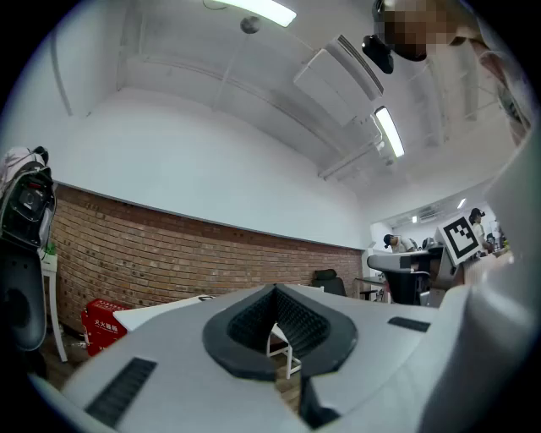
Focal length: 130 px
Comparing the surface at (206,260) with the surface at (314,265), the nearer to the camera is the surface at (206,260).
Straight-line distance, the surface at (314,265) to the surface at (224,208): 1.50 m.
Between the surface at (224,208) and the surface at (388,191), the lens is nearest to the surface at (224,208).
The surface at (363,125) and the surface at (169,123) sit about 2.98 m from each other.
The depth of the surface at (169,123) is 1.07 m.
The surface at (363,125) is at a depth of 1.69 m.
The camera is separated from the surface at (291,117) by 1.69 m.
